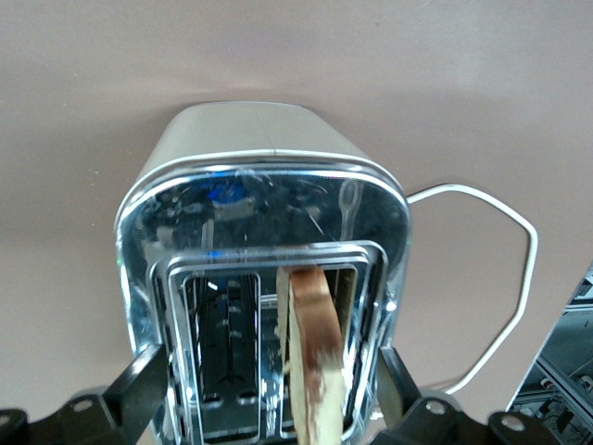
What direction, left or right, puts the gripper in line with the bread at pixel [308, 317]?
Looks like right.
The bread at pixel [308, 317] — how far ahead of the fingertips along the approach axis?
6 mm from the fingertips.
